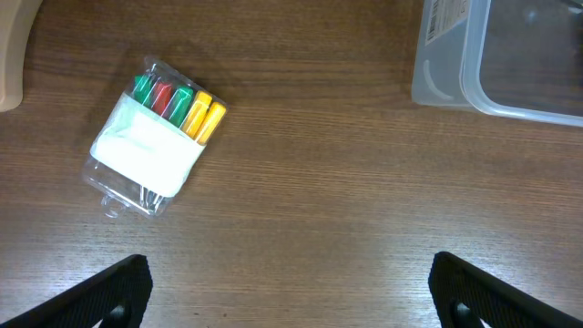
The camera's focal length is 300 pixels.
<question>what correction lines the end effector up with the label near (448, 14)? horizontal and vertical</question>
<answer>right: 0.103 m, then up: 0.076 m</answer>
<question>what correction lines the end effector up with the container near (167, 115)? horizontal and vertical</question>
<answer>left: 0.093 m, then up: 0.009 m</answer>
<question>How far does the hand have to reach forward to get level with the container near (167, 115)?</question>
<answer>0.143 m</answer>
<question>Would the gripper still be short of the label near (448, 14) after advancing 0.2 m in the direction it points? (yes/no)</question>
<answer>no</answer>
